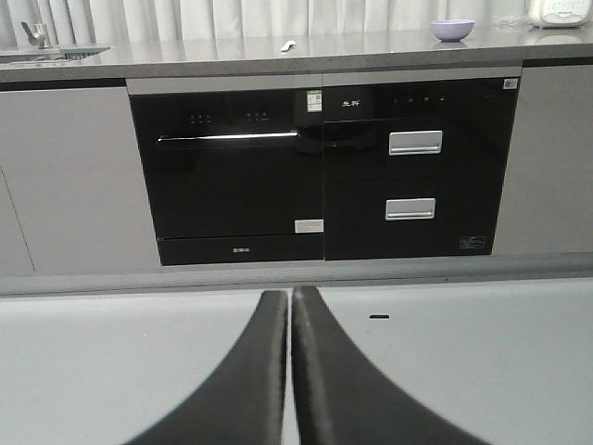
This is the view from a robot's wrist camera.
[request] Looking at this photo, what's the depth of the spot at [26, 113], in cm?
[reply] Depth: 139.6 centimeters.
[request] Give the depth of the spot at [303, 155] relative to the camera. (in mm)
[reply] 1463 millimeters from the camera.
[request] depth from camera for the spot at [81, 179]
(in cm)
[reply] The depth is 149.3 centimeters.
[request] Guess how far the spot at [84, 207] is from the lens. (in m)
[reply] Maybe 1.538 meters.
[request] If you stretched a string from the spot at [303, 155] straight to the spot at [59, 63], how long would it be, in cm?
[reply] I'd say 78.9 centimeters.
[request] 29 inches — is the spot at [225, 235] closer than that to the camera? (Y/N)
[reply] N
